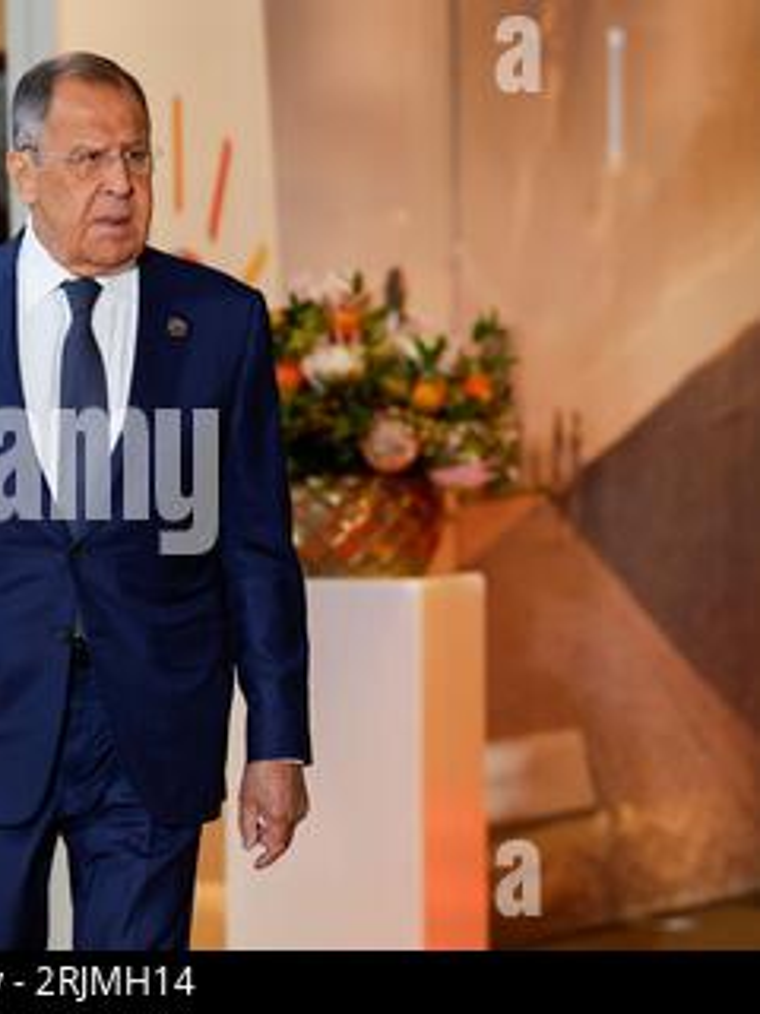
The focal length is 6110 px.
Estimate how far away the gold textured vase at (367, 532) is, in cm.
1198.2
